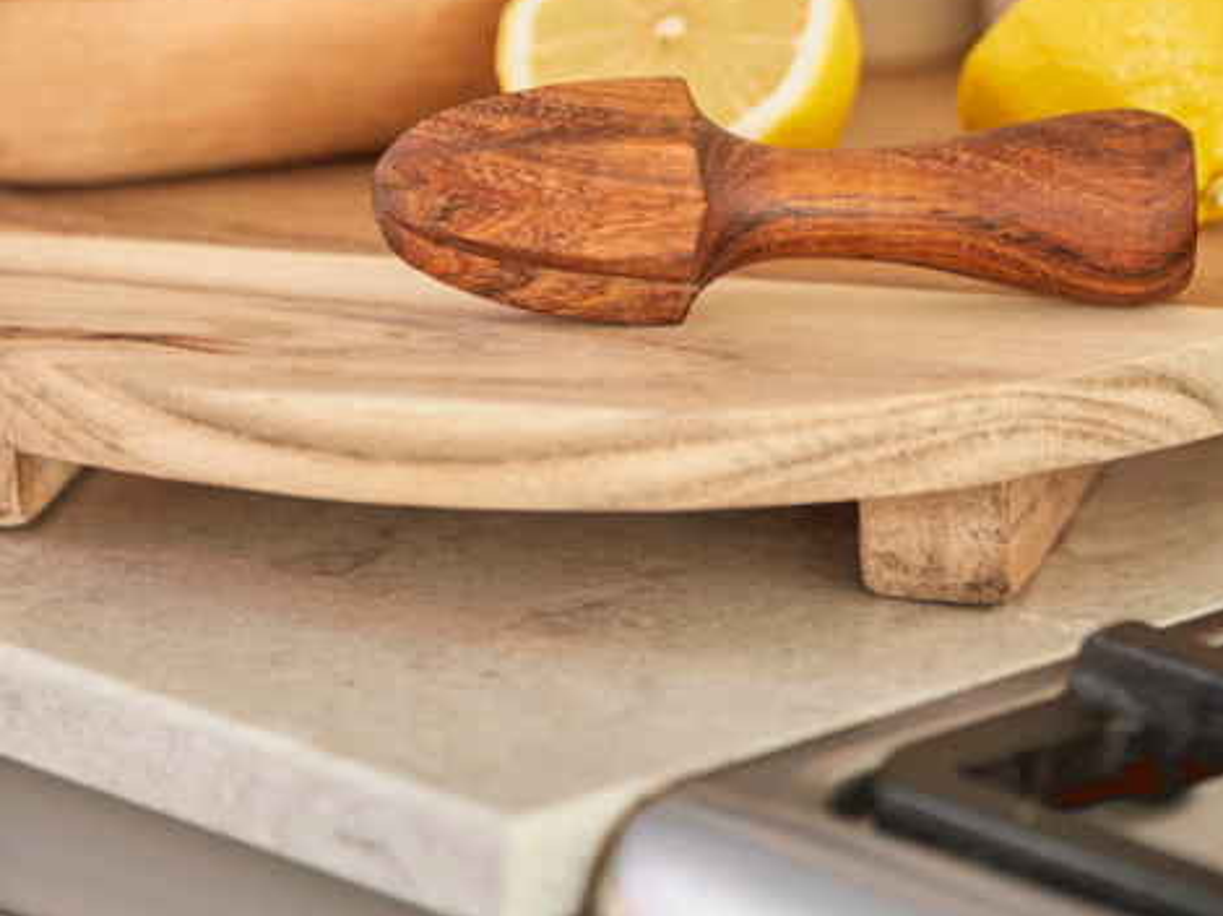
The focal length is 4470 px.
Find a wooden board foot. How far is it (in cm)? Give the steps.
Pixel: (966, 537)
Edge pixels: (862, 565), (1099, 469)
Span in the image = √((1099 - 862)² + (565 - 469)²) = 256 px
Physical span ≈ 4.4 cm
Depth = focal length × physical span / span in the image = 4470 × 4.4 / 256 = 76.8 cm
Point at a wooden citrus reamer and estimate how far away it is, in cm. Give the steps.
Pixel: (758, 204)
Edge pixels: (376, 196), (1195, 212)
Span in the image = √((1195 - 376)² + (212 - 196)²) = 819 px
Physical span ≈ 14.2 cm
Depth = focal length × physical span / span in the image = 4470 × 14.2 / 819 = 77.5 cm
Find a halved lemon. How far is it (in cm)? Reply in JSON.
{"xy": [696, 11], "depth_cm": 85.1}
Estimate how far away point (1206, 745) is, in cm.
69.5
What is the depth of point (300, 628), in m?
0.751
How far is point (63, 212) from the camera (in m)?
0.837
